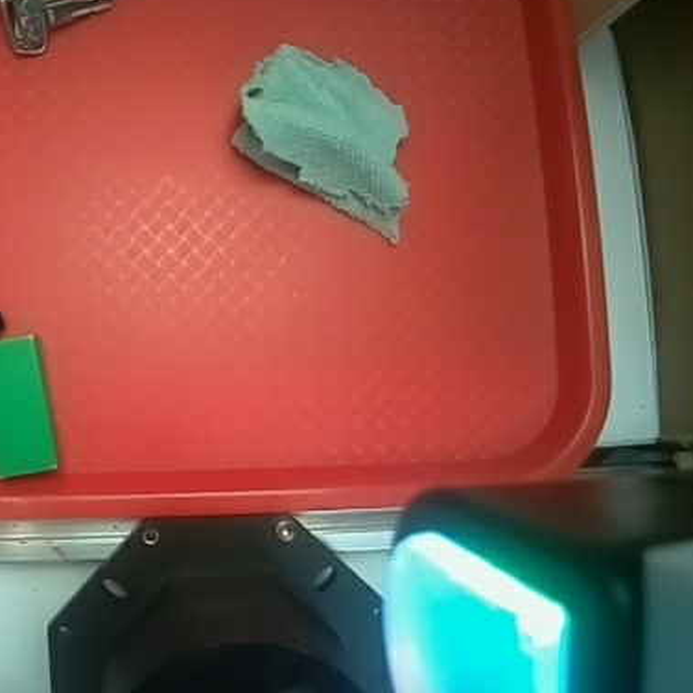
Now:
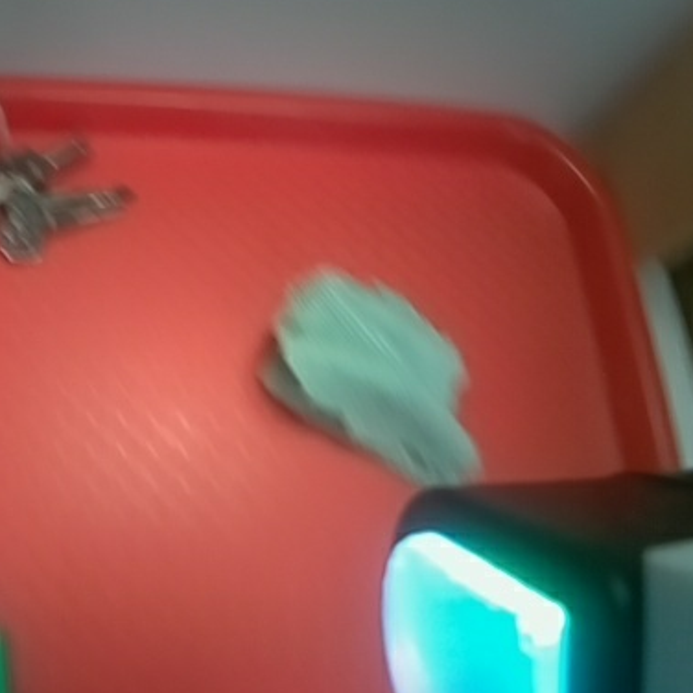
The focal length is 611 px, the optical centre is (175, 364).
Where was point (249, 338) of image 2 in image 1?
[224, 108]
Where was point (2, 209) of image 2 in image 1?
[12, 12]
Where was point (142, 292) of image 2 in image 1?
[132, 73]
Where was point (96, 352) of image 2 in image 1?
[96, 126]
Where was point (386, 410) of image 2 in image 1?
[331, 156]
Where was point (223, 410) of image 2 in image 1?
[202, 168]
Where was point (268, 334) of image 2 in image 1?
[237, 103]
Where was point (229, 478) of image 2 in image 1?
[207, 222]
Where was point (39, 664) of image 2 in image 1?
[66, 362]
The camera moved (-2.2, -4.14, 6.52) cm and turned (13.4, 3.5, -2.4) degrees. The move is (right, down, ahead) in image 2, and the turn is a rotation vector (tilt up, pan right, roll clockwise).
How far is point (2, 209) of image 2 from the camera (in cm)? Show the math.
In image 1: (12, 12)
Lens distortion: too large to triangulate
Depth ≈ 24.8 cm
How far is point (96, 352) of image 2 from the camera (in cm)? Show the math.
In image 1: (96, 126)
Lens distortion: small
Corrected for the turn = (96, 126) rotated by (-13.4, -3.5, 2.4) degrees = (70, 274)
Parallax in y = 274 - 352 = -78 px
Pixels from centre = 274 - 364 = -90 px
Depth = (focal length × move down - pixels from centre × move ahead) / parallax = (611 × (-4.14) - (-90) × 6.52) / (-78) = (-2529.54 - (-586.8)) / (-78) = -1942.74 / (-78) = 24.9 cm
